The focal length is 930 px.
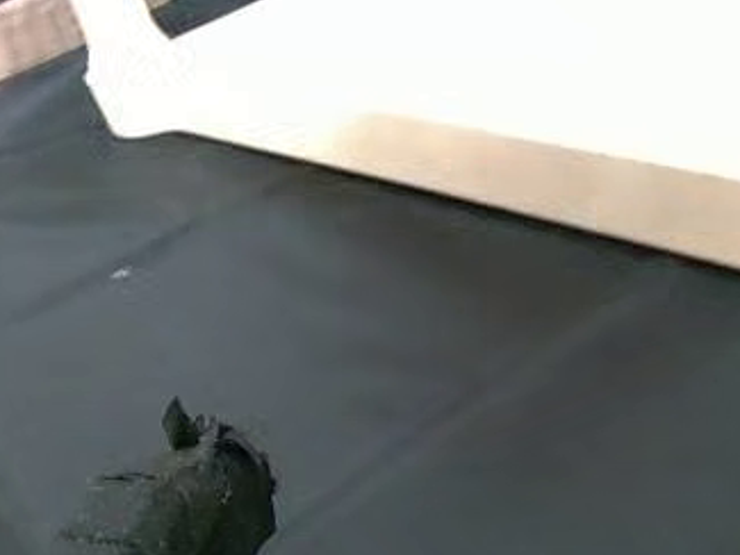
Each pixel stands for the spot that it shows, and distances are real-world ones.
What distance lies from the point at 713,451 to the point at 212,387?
167mm

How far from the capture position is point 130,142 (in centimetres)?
55.0

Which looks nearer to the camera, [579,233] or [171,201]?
[579,233]

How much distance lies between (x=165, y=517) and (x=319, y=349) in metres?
0.24

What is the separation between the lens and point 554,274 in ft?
1.09

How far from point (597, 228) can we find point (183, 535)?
28.6 cm

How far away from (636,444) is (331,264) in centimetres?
16.4

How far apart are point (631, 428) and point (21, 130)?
1.563ft

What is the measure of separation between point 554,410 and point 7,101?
0.53m

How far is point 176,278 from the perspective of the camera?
0.40 m

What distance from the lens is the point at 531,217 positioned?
37.4 cm

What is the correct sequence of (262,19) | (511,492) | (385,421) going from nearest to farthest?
(511,492), (385,421), (262,19)

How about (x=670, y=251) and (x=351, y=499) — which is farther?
(x=670, y=251)

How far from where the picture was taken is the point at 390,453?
0.887ft

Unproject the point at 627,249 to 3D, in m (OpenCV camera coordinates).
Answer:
(0.095, -0.010, 0.336)

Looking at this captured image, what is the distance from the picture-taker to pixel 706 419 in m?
0.25

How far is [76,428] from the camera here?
322mm

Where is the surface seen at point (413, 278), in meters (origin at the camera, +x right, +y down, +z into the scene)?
(0.017, 0.001, 0.353)

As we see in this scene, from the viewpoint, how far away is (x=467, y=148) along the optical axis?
1.255 ft

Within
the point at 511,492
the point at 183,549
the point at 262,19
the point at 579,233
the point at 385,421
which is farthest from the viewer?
the point at 262,19

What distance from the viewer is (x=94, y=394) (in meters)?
0.34

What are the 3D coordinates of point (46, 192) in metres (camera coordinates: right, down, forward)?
(-0.166, -0.043, 0.513)

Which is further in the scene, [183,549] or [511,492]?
[511,492]
